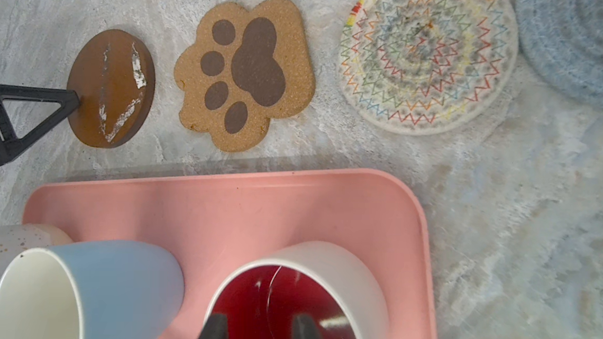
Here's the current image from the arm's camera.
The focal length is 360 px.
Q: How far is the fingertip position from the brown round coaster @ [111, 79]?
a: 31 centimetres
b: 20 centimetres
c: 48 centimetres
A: a: 31 centimetres
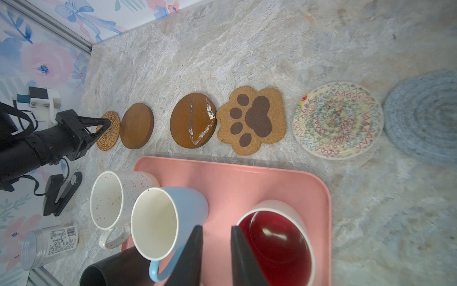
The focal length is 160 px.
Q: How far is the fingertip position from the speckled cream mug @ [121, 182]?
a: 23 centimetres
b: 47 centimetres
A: a: 23 centimetres
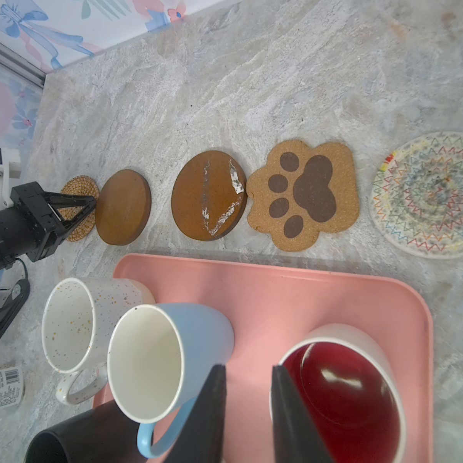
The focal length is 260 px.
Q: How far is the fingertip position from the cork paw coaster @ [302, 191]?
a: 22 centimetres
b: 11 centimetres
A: a: 22 centimetres
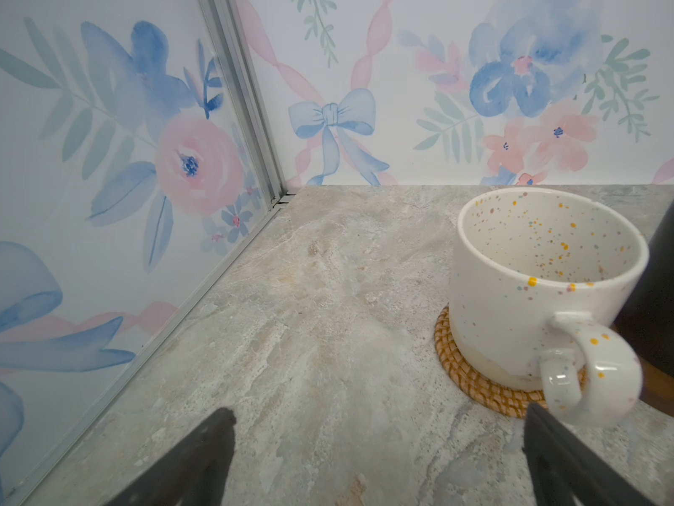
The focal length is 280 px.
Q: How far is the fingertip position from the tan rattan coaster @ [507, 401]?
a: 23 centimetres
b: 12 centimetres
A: b: 12 centimetres
